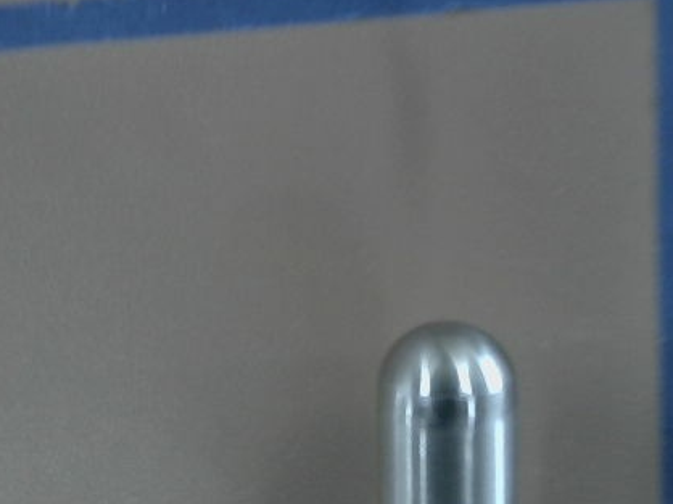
**Question:** What's the z-distance of point (459, 165) from the camera, in cm?
**Answer:** 17.0 centimeters

**Question:** how far away is point (147, 366) from the camera in this shot
Answer in cm.
**Answer:** 18.6 centimeters

**Question:** Where along the depth axis is point (609, 129), counting from the camera, in cm?
**Answer:** 16.6 centimeters

**Question:** Give me the range from the camera to point (219, 13). Answer in cm.
**Answer:** 16.7 centimeters

